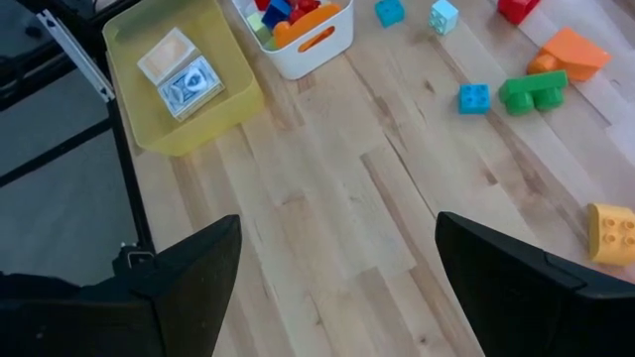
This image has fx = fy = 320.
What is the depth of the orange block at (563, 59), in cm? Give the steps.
True span ≈ 6.5 cm
Edges: (545, 45), (588, 79)
Span in pixels = √((588 − 545)² + (79 − 45)²) = 55 px
Distance = focal length × true span ÷ span in pixels = 320 × 6.5 ÷ 55 = 37.8 cm
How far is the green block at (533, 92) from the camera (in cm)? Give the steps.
True span ≈ 4.3 cm
Edges: (531, 75), (536, 109)
Span in pixels = √((536 − 531)² + (109 − 75)²) = 34 px
Distance = focal length × true span ÷ span in pixels = 320 × 4.3 ÷ 34 = 40.5 cm
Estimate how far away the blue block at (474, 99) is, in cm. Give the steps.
True span ≈ 3.6 cm
Edges: (474, 84), (474, 113)
Span in pixels = 113 − 84 = 29 px
Distance = focal length × true span ÷ span in pixels = 320 × 3.6 ÷ 29 = 39.7 cm
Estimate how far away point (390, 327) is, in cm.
36.8
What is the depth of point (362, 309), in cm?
37.9
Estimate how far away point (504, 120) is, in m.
0.40
